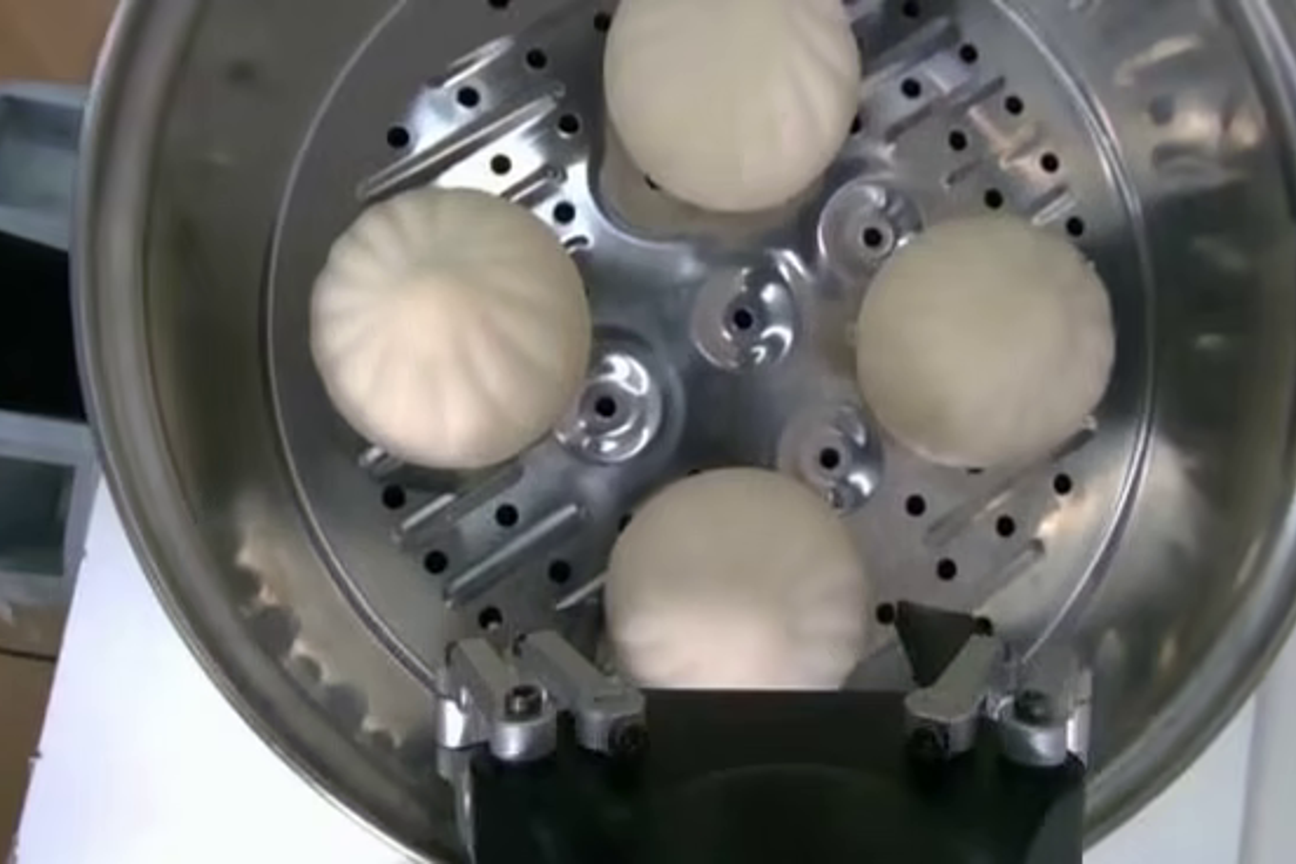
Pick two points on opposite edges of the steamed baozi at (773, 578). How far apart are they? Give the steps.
Real size ≈ 7.8 cm
Edges: (611, 578), (867, 578)
Size in the image = 867 - 611 = 256 px
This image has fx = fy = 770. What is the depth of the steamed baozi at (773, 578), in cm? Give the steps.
Distance = focal length · real size / size in the image = 770 · 7.8 / 256 = 23.5 cm
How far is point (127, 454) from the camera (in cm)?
15.8
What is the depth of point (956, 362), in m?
0.212
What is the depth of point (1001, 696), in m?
0.161
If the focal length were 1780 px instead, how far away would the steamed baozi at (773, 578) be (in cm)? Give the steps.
Distance = focal length · real size / size in the image = 1780 · 7.8 / 256 = 54.2 cm
